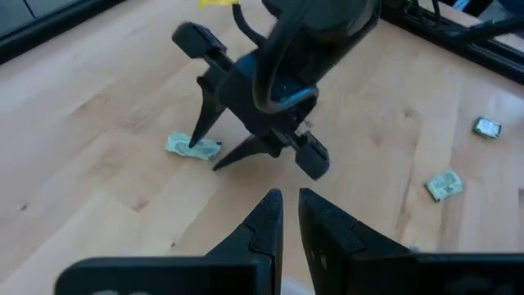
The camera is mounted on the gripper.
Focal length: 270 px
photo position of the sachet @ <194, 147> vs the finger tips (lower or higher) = higher
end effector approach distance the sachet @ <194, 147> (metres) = 0.182
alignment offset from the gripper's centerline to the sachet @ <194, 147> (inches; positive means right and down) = -3.5, 1.7
